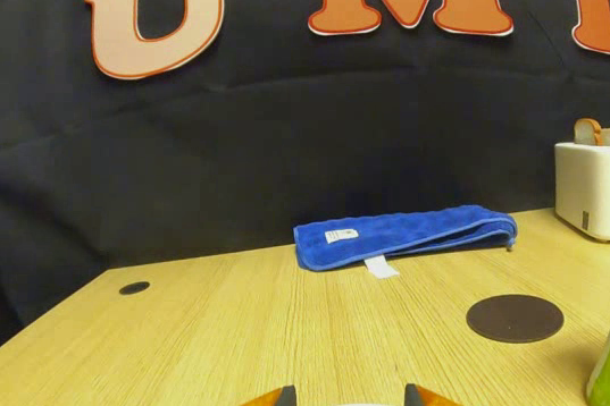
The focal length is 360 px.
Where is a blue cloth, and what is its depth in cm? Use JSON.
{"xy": [403, 234], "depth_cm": 57.9}
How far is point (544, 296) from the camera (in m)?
0.364
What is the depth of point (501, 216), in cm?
53.1
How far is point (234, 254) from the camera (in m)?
0.668
